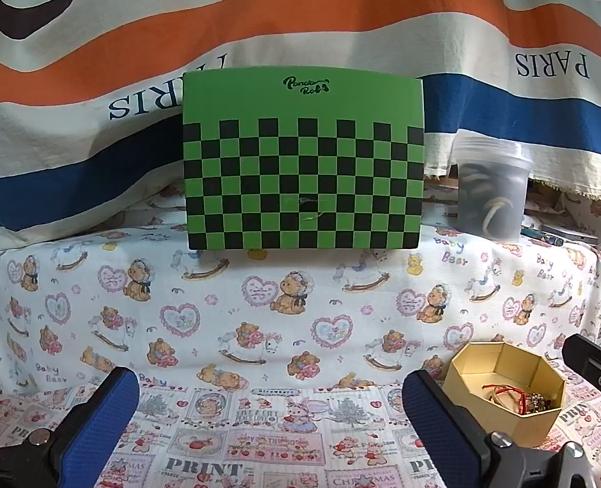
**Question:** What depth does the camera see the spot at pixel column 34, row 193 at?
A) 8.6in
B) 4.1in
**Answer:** A) 8.6in

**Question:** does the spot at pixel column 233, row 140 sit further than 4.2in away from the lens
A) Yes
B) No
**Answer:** A) Yes

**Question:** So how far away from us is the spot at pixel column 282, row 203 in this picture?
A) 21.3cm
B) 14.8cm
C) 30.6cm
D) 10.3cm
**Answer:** A) 21.3cm

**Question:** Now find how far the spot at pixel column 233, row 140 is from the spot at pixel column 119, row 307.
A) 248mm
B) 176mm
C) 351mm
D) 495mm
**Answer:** B) 176mm

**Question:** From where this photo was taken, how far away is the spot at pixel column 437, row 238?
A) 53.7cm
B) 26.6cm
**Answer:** B) 26.6cm

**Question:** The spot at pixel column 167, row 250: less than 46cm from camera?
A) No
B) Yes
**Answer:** B) Yes

